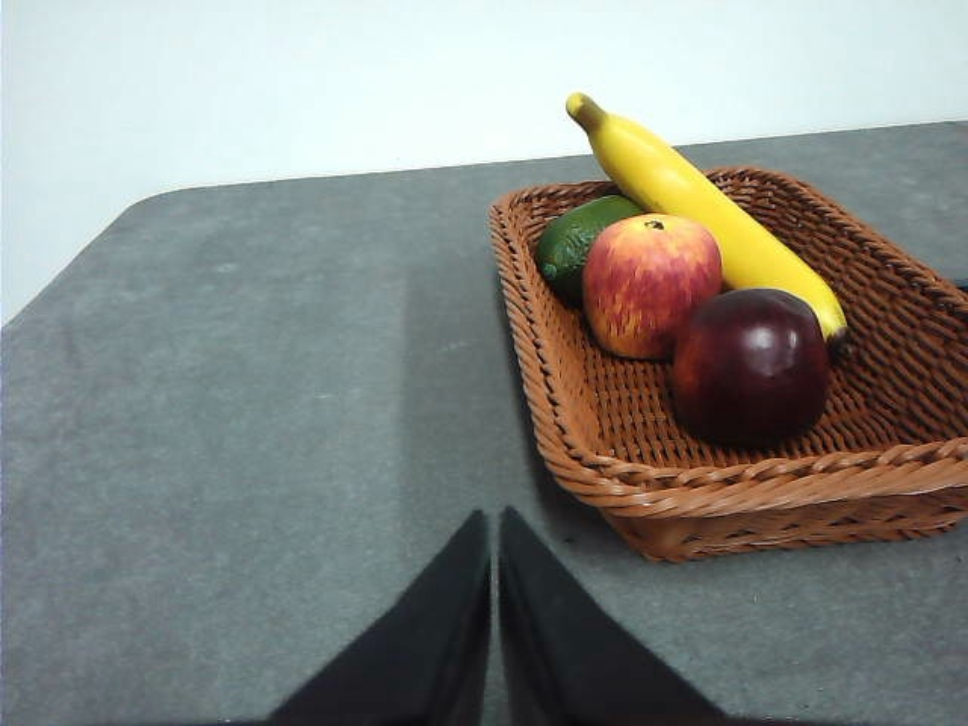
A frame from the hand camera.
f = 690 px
(1) Is the apple at (651, 282) located on the left relative to the gripper in this image? Yes or no?
Solution: no
(2) left shift needed to align gripper with the banana at (704, 209)? Yes or no?
Solution: no
(3) Given the wrist camera frame, should the end effector be moved up or down to point directly at the banana at (704, 209)?
Solution: up
(4) Lateral offset direction of the wicker basket at (726, 490) relative to the TCP: left or right?
Solution: right
(5) Horizontal and vertical move so the jaws point at the lime at (583, 241) in cm?
Solution: right: 4.8 centimeters, up: 0.1 centimeters
(6) Distance from the jaw tips to the banana at (704, 209) along the approach axis in cm?
Solution: approx. 29.0 centimeters
